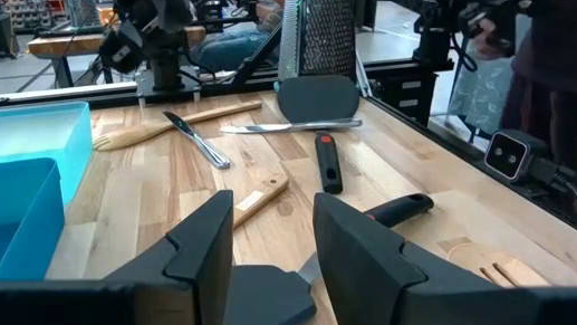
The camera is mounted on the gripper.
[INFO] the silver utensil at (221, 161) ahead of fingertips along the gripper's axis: 35.9 cm.
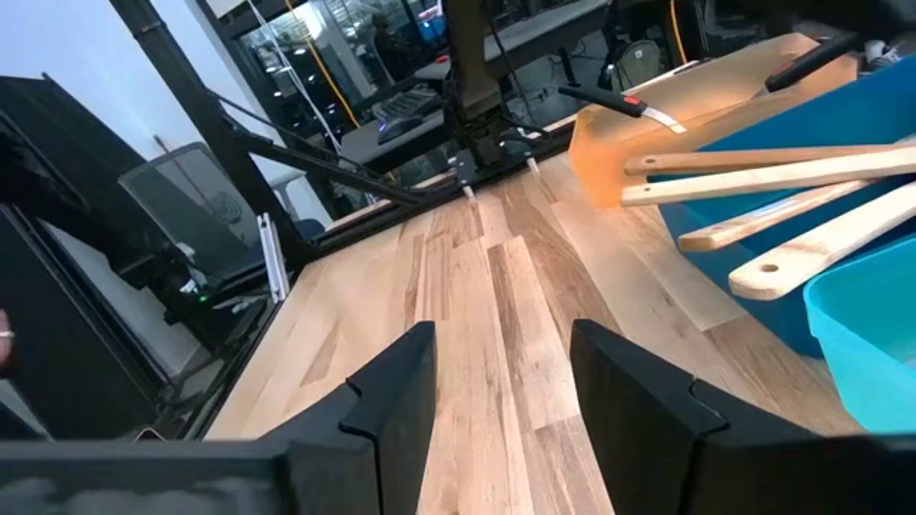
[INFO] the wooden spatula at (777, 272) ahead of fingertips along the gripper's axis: 9.8 cm.
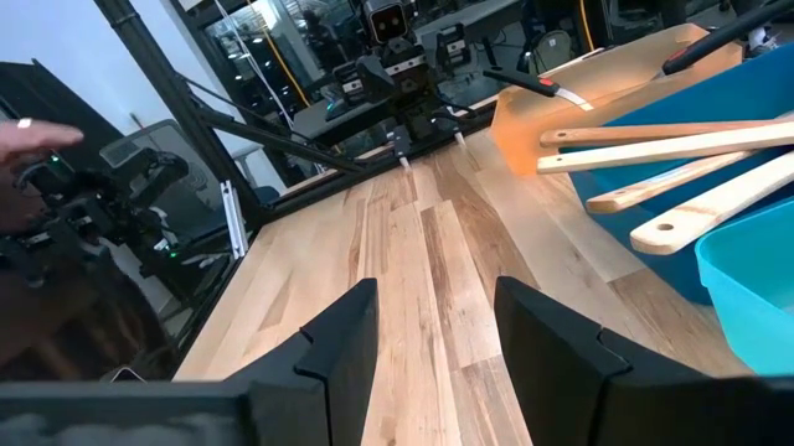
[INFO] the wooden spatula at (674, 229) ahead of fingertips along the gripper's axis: 9.8 cm.
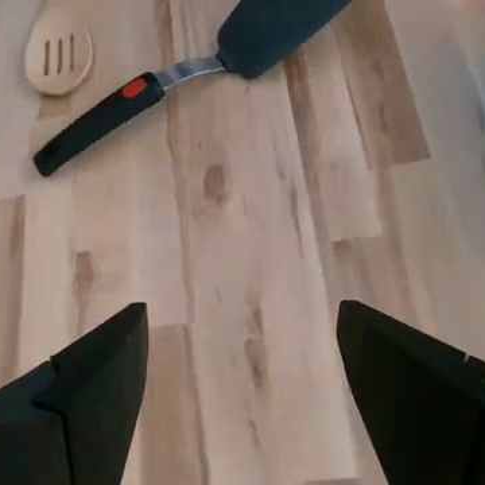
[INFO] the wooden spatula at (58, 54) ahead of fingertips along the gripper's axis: 33.7 cm.
